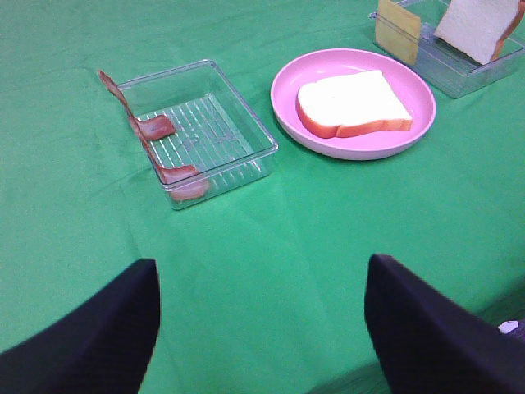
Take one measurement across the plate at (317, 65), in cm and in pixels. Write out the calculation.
Physical span: about 20.7 cm
Opposite edges: (271, 104), (435, 104)
Apparent span = 435 - 271 = 164 px
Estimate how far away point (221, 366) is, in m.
0.339
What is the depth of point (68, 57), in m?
0.631
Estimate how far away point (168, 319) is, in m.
0.364
